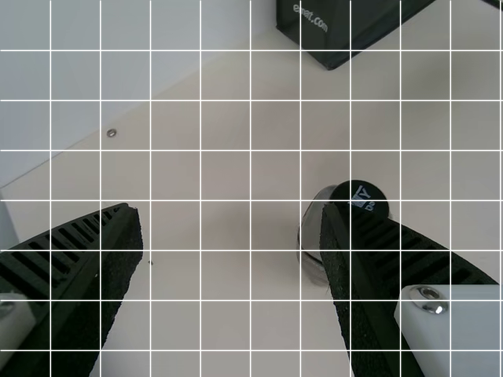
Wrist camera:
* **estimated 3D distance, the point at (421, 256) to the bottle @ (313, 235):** 14.7 centimeters
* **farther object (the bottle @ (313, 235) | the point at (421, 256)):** the bottle @ (313, 235)
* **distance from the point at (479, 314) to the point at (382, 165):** 34.8 centimeters
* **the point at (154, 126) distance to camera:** 44.6 centimeters
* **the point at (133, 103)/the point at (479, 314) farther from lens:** the point at (133, 103)
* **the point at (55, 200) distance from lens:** 41.1 centimeters
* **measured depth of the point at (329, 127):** 41.8 centimeters
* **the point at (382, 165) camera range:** 38.6 centimeters
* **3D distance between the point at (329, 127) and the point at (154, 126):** 24.9 centimeters
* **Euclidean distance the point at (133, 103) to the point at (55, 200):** 17.4 centimeters
